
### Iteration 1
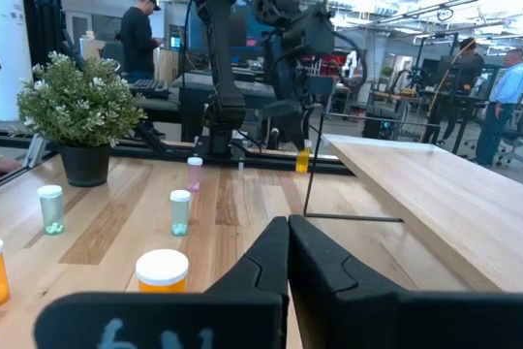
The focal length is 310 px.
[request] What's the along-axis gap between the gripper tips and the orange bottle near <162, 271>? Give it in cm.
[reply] 12 cm
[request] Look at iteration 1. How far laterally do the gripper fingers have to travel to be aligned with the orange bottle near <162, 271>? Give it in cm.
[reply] 9 cm to the left

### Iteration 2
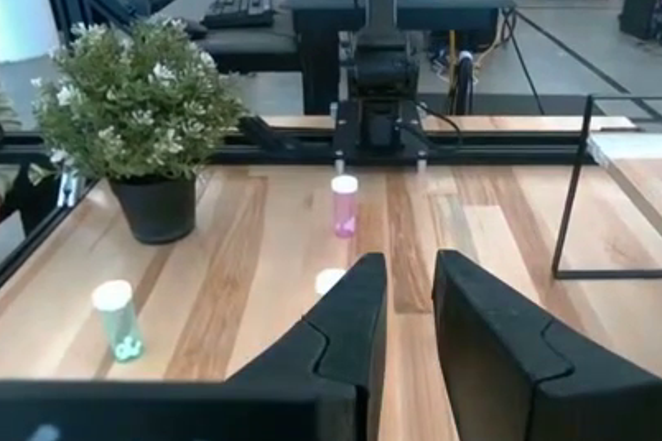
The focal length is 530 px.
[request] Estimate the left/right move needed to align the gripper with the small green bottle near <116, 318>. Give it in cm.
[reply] 19 cm to the left

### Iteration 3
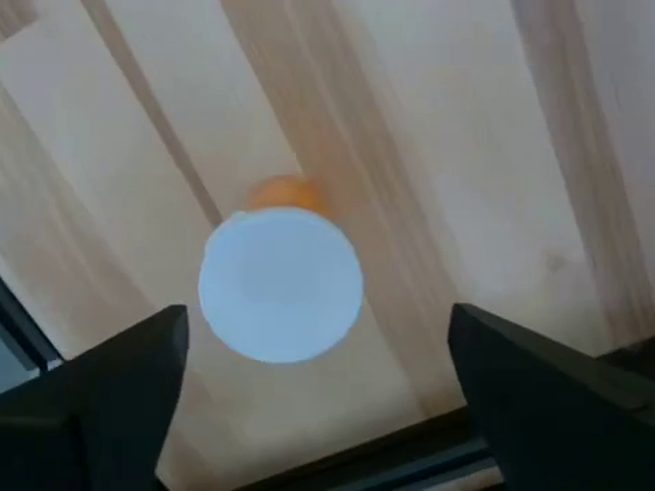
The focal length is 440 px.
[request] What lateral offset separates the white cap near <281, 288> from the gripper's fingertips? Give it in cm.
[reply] 1 cm to the left

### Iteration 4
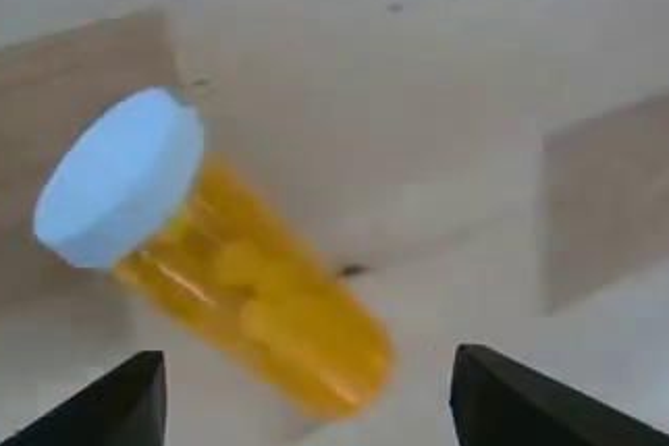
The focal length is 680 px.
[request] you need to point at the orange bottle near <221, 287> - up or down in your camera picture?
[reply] Up
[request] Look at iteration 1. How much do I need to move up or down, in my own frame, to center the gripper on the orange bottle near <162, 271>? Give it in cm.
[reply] 11 cm down
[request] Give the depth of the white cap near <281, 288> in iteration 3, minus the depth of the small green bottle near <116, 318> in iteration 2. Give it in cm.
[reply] -27 cm
